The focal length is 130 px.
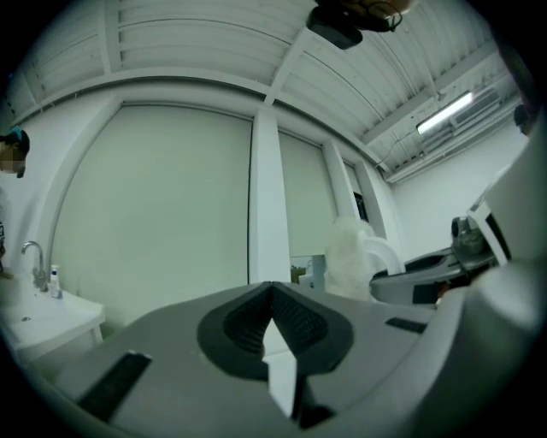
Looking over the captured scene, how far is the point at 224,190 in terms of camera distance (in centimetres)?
83.9

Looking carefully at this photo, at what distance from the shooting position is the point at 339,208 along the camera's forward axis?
4.421 ft

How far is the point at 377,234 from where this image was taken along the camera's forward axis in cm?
163.5

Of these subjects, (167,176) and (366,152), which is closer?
(167,176)

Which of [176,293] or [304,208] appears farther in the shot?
[304,208]

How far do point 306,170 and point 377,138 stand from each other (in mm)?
1505

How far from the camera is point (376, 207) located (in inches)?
66.56

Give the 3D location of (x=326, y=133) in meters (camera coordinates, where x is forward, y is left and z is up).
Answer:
(1.504, -0.693, 1.148)

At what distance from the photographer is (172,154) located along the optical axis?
72.4cm

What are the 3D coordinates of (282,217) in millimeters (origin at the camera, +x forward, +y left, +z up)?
(801, -40, 2)

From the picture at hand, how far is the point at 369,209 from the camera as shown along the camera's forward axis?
1783 mm

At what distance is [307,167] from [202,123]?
114.6 centimetres

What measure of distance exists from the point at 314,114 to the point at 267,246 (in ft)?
5.395

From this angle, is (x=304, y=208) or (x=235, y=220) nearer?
(x=235, y=220)

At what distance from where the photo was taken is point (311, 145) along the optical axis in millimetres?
1575

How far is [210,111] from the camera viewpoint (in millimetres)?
1006

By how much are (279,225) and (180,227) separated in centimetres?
57.9
